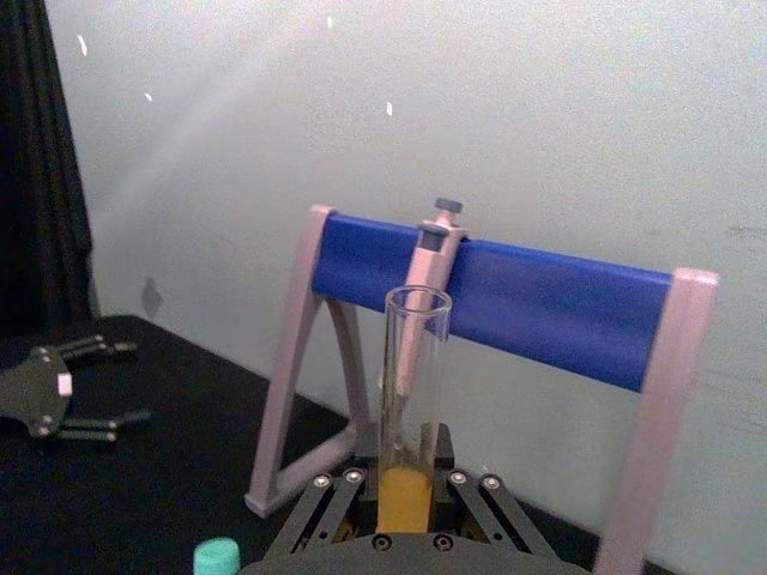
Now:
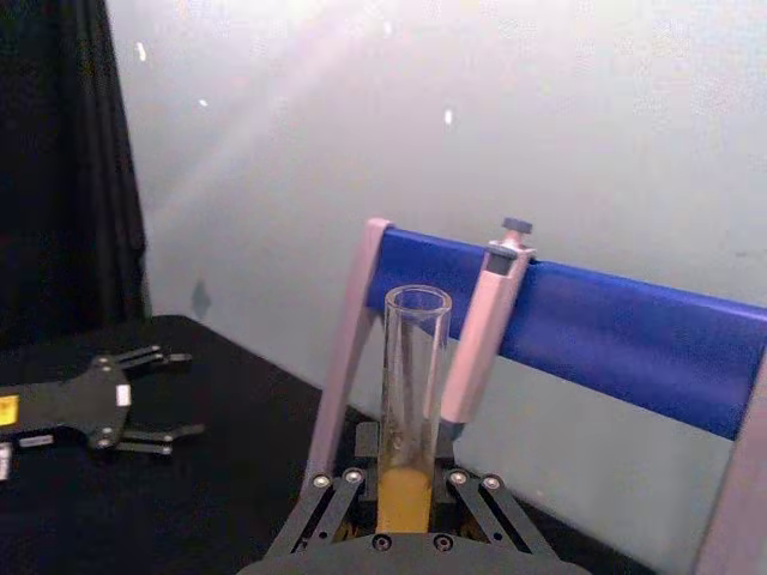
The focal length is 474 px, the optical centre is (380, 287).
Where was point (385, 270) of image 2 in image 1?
[329, 255]
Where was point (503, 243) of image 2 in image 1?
[436, 222]
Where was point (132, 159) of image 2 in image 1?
[75, 157]
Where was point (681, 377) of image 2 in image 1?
[595, 339]
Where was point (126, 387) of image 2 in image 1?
[68, 377]
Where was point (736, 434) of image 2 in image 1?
[641, 386]
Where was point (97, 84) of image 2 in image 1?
[34, 78]
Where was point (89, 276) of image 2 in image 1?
[30, 278]
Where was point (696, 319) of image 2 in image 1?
[607, 285]
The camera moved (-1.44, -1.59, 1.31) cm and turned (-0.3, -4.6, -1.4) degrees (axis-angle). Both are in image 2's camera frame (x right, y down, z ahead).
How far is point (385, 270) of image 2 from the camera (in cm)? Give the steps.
Same point in image 1: (329, 255)
Lens distortion: small
Corrected for the turn = (329, 255) rotated by (0.3, 4.6, 1.4) degrees = (368, 252)
Disparity in y = 252 - 270 = -18 px
Pixels from centre = 252 - 287 = -35 px
Depth = (focal length * move down - pixels from centre * move ahead) / disparity = (474 * (-1.59) - (-35) * 1.31) / (-18) = (-753.66 - (-45.85)) / (-18) = -707.81 / (-18) = 39.3 cm
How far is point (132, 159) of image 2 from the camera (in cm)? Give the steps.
Same point in image 1: (75, 157)
Lens distortion: small
Corrected for the turn = (75, 157) rotated by (0.3, 4.6, 1.4) degrees = (129, 154)
Disparity in y = 154 - 159 = -5 px, too small to triangulate
Depth ~ 89.0 cm
